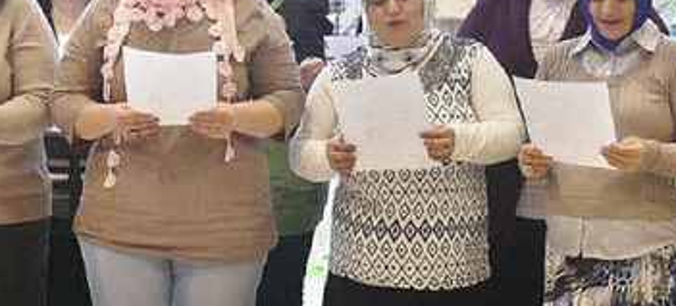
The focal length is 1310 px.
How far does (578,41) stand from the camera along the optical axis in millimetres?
2623

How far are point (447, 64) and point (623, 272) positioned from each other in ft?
1.74

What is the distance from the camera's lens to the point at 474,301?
8.68ft

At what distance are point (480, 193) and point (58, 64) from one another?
2.97ft

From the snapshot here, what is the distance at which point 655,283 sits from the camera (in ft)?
8.24

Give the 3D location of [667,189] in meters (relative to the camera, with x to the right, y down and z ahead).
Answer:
(0.64, 0.07, 2.56)

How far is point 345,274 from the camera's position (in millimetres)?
2662

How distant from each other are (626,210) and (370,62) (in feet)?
1.93

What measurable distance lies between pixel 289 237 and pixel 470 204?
0.78m

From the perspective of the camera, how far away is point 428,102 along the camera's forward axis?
8.51ft

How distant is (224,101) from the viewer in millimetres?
2587

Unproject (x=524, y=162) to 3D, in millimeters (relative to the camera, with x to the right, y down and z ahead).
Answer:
(358, 18, 2524)

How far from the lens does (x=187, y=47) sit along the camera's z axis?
2577 mm

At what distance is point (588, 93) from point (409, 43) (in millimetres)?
423

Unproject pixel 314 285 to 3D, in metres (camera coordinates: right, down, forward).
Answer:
(-0.07, 0.42, 4.18)

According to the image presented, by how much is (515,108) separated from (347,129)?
36 cm

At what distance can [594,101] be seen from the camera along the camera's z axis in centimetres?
237

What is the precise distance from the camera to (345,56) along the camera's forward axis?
274 cm
